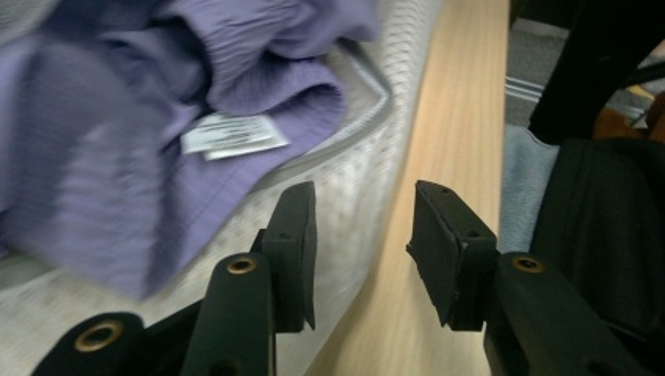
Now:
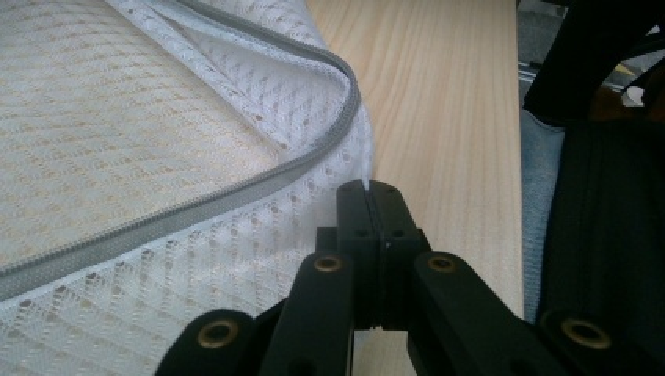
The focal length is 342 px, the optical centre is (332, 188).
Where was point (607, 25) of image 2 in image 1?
[606, 50]
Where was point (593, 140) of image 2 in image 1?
[584, 155]
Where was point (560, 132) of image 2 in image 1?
[555, 148]
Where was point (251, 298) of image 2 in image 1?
hidden
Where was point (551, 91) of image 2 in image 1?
[555, 111]
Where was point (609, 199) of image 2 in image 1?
[593, 209]
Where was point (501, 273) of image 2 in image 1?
hidden
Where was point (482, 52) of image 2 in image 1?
[472, 73]
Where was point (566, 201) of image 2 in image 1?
[553, 209]
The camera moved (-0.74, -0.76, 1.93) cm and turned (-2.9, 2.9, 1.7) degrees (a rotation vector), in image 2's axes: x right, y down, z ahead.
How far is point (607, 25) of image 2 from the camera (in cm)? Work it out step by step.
Same point in image 1: (606, 50)
Lens distortion: small
Corrected for the turn = (606, 50) rotated by (2.9, -2.9, -1.7) degrees = (580, 27)
Parallax in x = 580 − 607 = -27 px
Pixels from centre = 580 − 332 = 248 px
Depth = (focal length × move right − pixels from centre × move ahead) ÷ parallax = (342 × (-0.74) − 248 × 1.93) ÷ (-27) = (-253.08 − 478.64) ÷ (-27) = -731.72 ÷ (-27) = 27.1 cm
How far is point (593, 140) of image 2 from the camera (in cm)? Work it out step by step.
Same point in image 1: (584, 155)
Lens distortion: small
Corrected for the turn = (584, 155) rotated by (2.9, -2.9, -1.7) degrees = (558, 132)
Parallax in x = 558 − 593 = -35 px
Pixels from centre = 558 − 332 = 226 px
Depth = (focal length × move right − pixels from centre × move ahead) ÷ parallax = (342 × (-0.74) − 226 × 1.93) ÷ (-35) = (-253.08 − 436.18) ÷ (-35) = -689.26 ÷ (-35) = 19.7 cm
